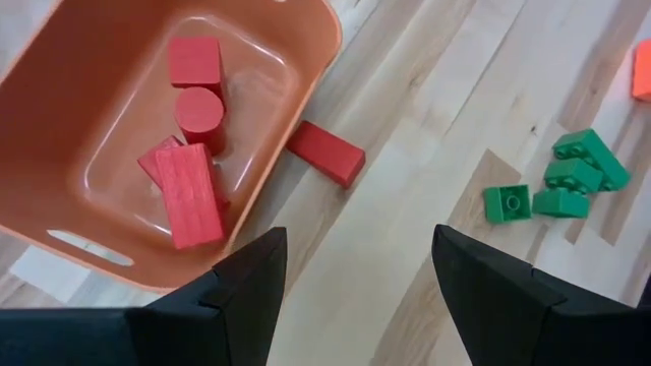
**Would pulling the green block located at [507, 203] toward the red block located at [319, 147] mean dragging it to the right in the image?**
no

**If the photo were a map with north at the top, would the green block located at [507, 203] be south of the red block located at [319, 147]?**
yes

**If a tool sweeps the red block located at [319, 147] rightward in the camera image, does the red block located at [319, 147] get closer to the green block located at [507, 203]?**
yes

